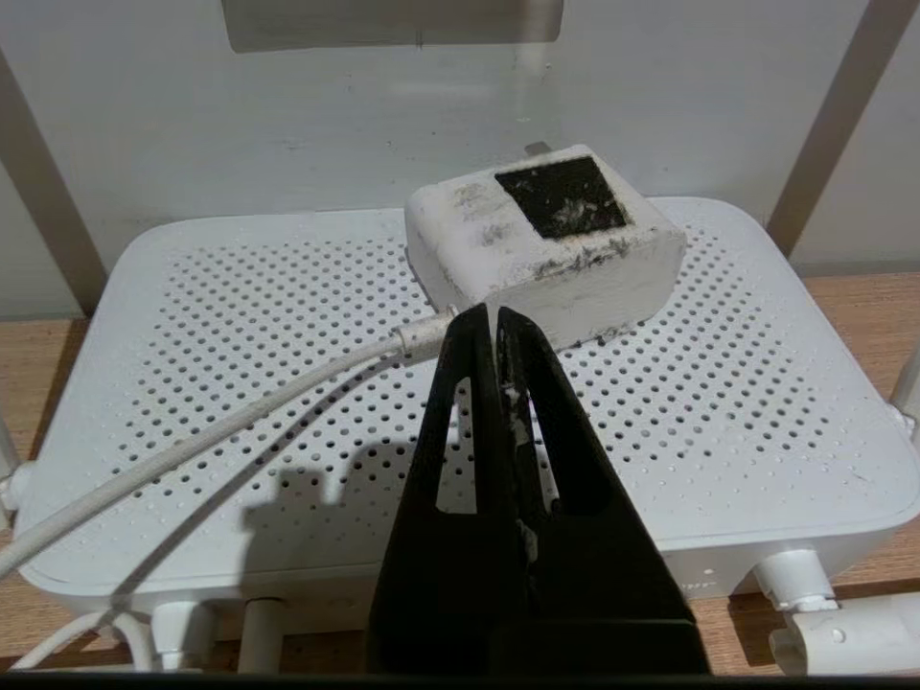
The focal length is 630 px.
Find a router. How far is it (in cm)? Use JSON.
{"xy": [209, 382], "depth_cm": 15.8}
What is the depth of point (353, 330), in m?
0.170
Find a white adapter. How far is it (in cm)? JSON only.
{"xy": [543, 239], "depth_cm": 14.8}
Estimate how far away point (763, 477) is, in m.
0.141
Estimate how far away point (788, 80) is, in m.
0.195
